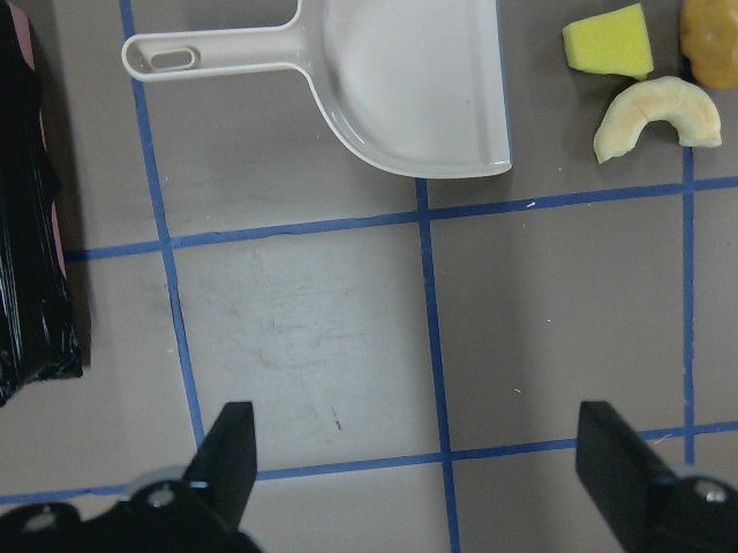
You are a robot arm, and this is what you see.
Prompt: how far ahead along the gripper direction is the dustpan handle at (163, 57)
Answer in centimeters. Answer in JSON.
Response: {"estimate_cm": 26}

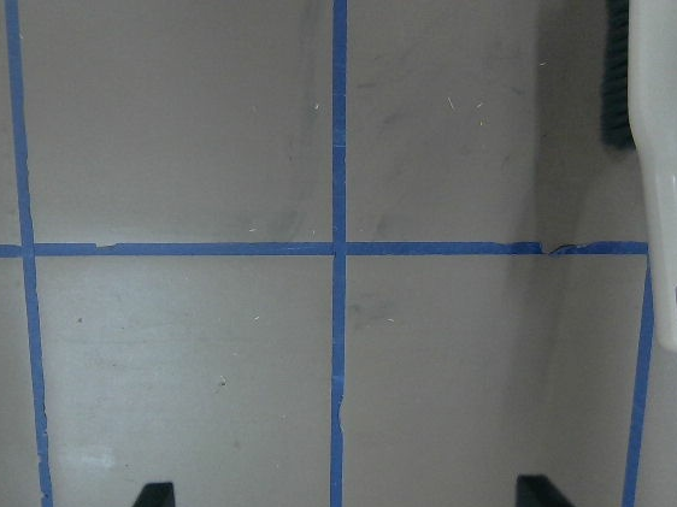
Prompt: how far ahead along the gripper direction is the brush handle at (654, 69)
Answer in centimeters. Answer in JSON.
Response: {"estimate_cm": 21}

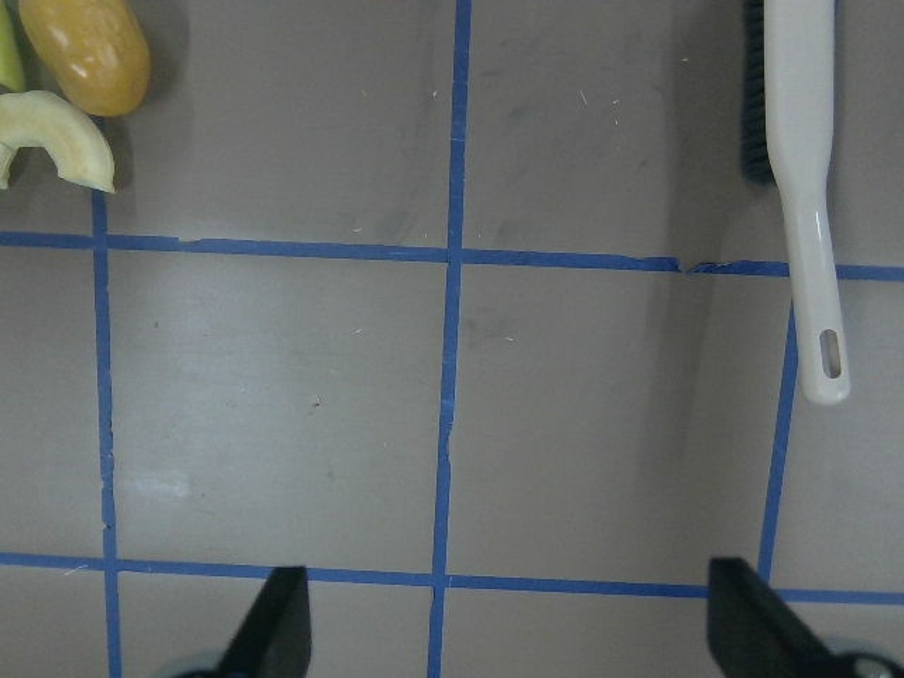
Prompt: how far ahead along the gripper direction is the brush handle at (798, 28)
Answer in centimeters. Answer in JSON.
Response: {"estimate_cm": 24}

